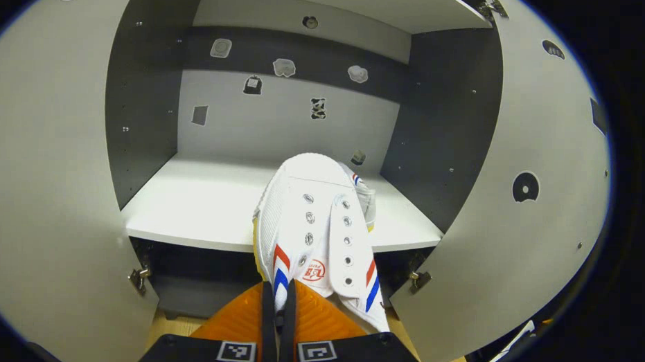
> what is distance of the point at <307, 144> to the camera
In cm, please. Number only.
48.1
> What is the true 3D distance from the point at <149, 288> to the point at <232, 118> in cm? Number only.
39.5
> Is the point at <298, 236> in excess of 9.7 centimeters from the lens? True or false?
True
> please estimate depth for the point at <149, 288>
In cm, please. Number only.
22.0
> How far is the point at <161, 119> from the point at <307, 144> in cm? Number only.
30.8
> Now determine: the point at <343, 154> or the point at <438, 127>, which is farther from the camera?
point at <343, 154>
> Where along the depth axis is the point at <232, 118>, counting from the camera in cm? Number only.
40.6
